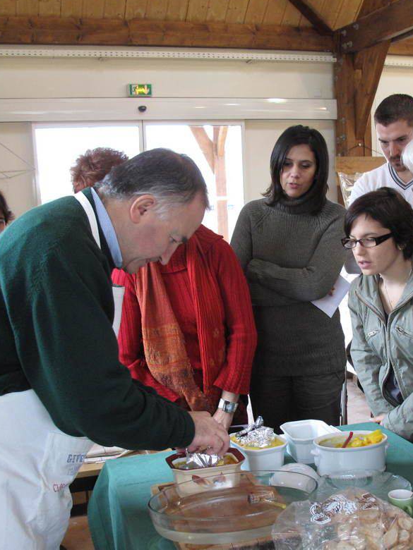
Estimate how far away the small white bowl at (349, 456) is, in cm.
143.6
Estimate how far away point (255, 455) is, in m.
1.510
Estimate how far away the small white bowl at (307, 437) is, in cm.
162.8
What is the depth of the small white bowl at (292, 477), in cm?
135.4
